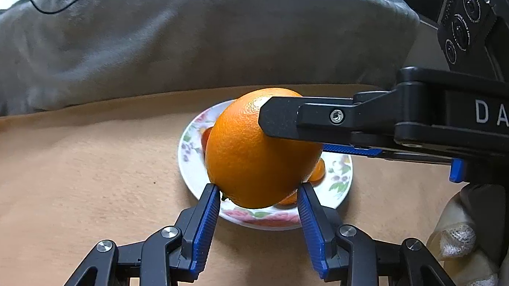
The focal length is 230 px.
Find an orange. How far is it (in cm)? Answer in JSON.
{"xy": [258, 170], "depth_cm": 10.9}
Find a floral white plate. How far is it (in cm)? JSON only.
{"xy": [332, 190], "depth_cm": 20.5}
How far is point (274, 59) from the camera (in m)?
0.32
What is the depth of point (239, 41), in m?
0.28
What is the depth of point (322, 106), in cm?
8.3
